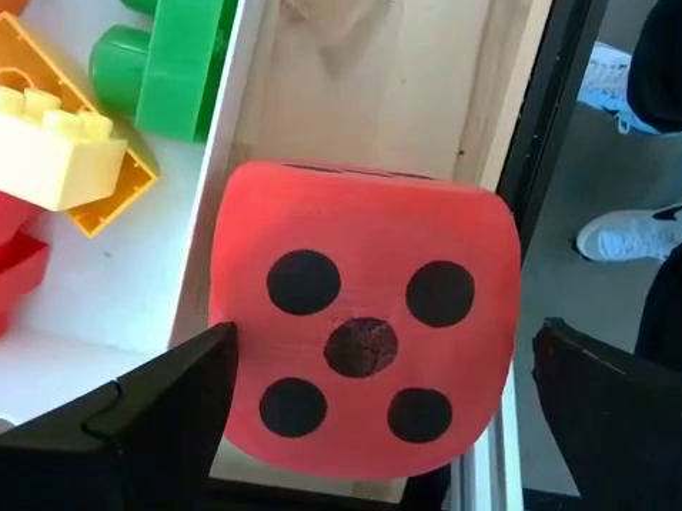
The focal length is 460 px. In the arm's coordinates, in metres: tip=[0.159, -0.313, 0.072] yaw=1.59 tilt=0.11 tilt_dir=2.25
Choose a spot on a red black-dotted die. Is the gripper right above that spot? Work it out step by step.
Red black-dotted die: pixel (360, 333)
Spot straight below the gripper: (383, 335)
Gap right in the picture ≈ -0.006 m
Gap up in the picture ≈ 0.001 m
Picture right, in the arm's axes = (cos(yaw), sin(yaw)) = (cos(1.59), sin(1.59)) = (-0.019, 1.000)
Picture up, in the arm's axes = (-sin(yaw), cos(yaw)) = (-1.000, -0.019)
Move = gap right × picture right + gap up × picture up = -0.006 × (-0.019, 1.000) + 0.001 × (-1.000, -0.019) = (-0.001, -0.006) m
Target = tip + move = (0.159, -0.313) + (-0.001, -0.006) = (0.158, -0.319) m
Distance to move = √((-0.001)² + (-0.006)²) = 0.006 m
Lined up (within 0.02 m)? 0.006 < 0.02, so yes
